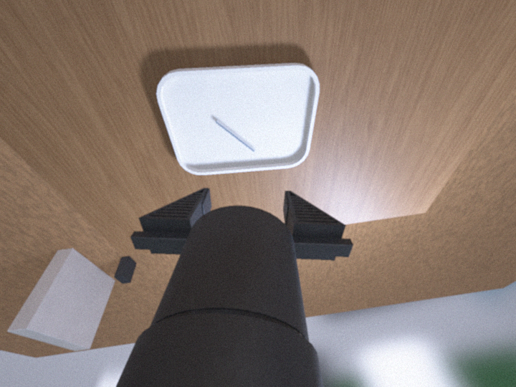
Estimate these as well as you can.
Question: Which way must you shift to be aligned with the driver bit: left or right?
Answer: Left.

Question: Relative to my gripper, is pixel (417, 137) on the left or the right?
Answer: Right.

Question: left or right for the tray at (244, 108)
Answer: Left.

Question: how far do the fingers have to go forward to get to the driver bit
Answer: 16.5 centimeters.

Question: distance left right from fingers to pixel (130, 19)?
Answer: 12.4 centimeters to the left.

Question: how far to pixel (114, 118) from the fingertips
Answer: 23.7 centimeters.

